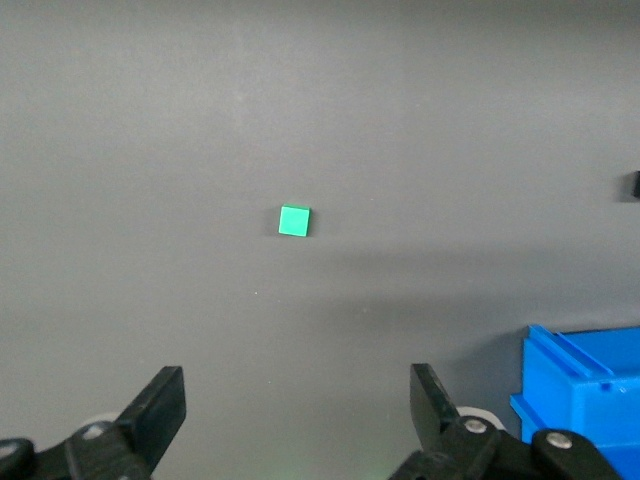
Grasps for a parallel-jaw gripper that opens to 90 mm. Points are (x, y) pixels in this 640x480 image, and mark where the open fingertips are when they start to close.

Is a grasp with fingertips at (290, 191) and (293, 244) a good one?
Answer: Yes

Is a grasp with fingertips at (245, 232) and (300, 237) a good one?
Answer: No

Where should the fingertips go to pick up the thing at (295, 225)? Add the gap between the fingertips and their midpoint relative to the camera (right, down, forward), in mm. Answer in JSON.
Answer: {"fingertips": [[274, 215], [315, 221]], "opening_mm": 56, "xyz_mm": [-38, -35, 530]}

